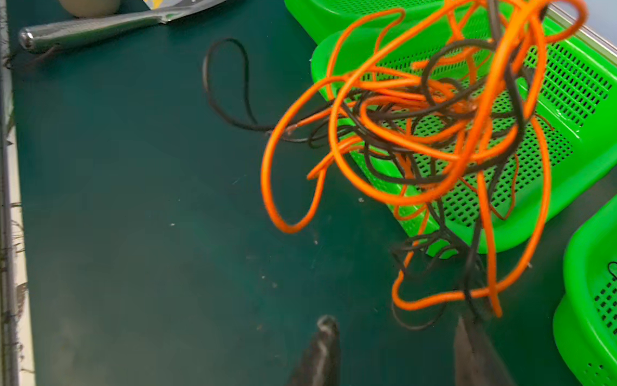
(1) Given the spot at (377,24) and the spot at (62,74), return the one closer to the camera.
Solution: spot at (377,24)
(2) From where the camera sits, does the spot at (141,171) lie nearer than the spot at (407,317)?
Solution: Nope
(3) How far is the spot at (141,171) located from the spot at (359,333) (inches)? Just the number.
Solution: 10.1
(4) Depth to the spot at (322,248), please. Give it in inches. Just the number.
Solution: 14.3
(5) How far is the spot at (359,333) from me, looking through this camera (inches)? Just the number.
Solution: 12.6
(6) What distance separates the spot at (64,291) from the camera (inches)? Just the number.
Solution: 13.4
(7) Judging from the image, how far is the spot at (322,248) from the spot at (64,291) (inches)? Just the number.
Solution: 7.8
